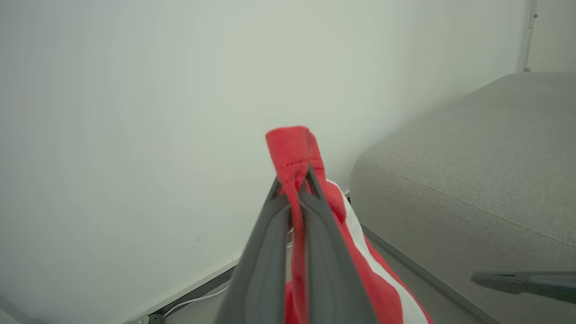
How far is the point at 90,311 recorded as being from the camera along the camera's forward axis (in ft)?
1.591

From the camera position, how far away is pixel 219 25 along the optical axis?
0.457 m

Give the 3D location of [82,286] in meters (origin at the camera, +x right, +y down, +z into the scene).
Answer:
(-0.460, 0.294, 0.462)

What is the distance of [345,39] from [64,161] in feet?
2.332

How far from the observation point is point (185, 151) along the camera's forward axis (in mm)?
500

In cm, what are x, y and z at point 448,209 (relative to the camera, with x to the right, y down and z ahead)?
(29.7, 10.0, 39.6)

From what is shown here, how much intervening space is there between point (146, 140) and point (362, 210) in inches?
21.96

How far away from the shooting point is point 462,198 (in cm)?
38.5

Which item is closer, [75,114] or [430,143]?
[75,114]

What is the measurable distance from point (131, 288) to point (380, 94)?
922 mm

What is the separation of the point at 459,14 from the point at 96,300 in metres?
1.472

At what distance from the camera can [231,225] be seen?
2.044 feet

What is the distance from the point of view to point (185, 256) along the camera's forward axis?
1.891 feet

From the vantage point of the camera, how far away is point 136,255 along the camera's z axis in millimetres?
508

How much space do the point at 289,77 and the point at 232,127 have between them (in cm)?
19.8

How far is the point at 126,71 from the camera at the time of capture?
399 millimetres

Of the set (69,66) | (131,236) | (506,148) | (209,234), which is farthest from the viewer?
(209,234)

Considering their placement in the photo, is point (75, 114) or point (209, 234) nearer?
point (75, 114)

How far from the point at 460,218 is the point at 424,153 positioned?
0.164m

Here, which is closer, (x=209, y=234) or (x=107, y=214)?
(x=107, y=214)

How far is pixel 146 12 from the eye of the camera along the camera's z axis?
1.272ft

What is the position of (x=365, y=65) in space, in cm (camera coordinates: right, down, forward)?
(24.3, -28.2, 68.3)

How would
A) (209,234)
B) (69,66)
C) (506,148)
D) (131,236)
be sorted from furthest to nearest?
(209,234) > (131,236) > (506,148) > (69,66)
